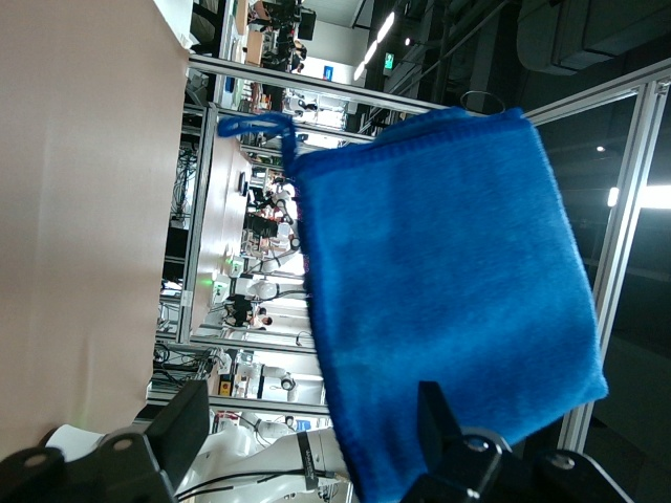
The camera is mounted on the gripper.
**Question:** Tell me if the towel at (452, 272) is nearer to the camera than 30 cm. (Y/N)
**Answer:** Y

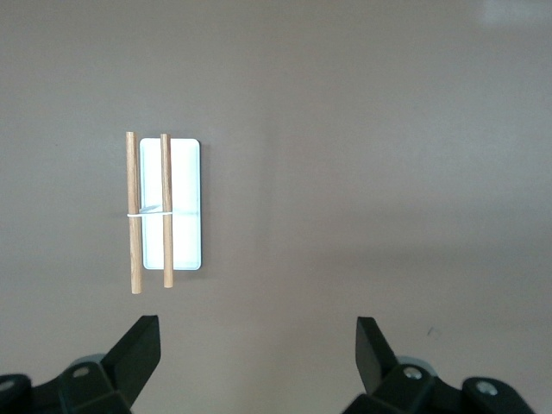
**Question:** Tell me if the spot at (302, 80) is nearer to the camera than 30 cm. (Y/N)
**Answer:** N

